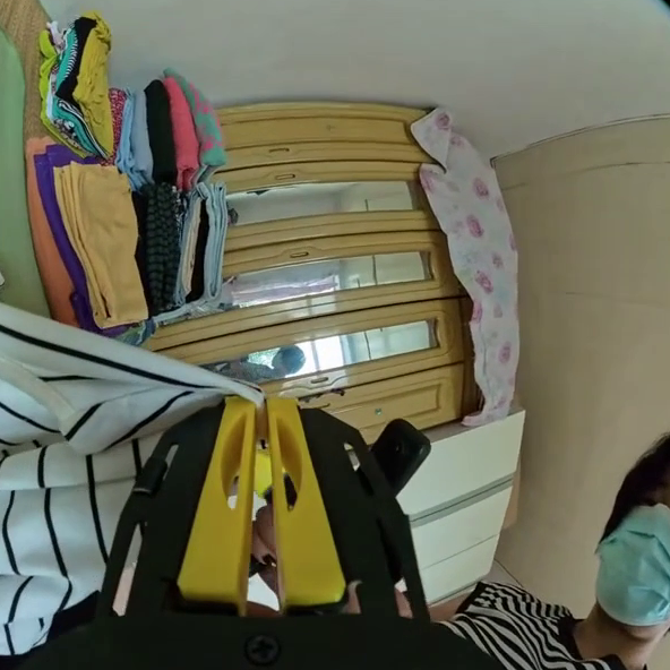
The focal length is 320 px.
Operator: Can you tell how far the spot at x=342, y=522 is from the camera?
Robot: 6.9 centimeters
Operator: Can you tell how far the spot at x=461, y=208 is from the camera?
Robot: 153.1 centimeters
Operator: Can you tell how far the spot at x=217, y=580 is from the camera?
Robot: 4.9 centimeters
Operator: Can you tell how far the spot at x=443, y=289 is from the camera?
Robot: 155.5 centimeters
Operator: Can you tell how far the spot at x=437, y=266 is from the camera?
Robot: 152.5 centimeters
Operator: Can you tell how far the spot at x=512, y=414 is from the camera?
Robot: 178.4 centimeters
